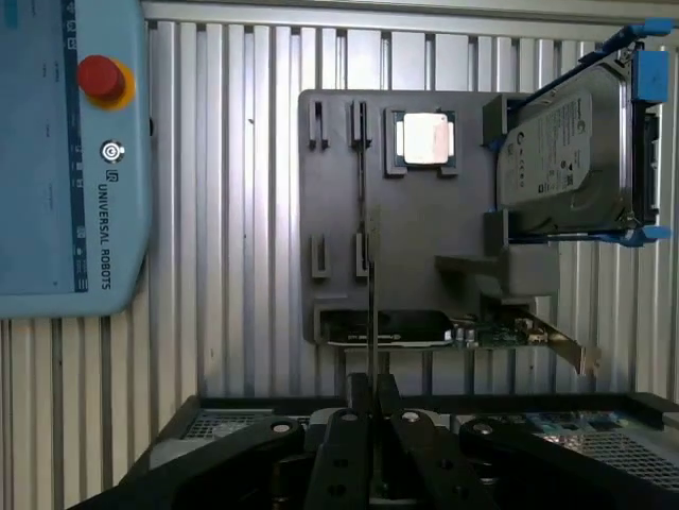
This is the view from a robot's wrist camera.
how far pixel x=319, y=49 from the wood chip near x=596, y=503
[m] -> Not found.
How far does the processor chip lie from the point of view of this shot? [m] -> Around 0.349 m.
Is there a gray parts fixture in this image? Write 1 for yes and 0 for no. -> 1
